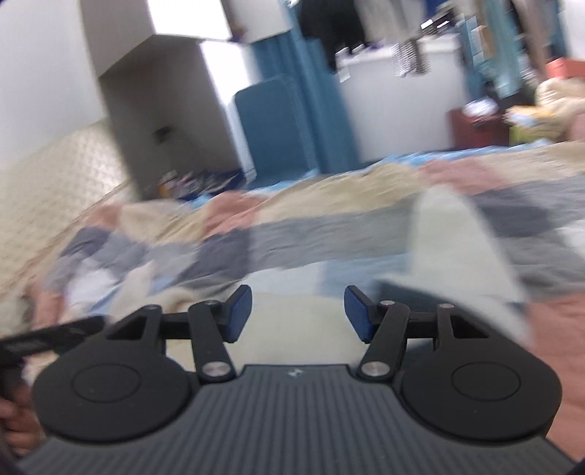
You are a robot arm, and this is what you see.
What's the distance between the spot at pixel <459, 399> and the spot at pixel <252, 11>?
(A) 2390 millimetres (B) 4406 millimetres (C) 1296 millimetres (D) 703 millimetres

A

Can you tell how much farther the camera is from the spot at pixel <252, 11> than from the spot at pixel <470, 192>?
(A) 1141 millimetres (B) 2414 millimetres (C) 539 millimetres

A

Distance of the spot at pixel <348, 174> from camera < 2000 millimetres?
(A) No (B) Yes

B

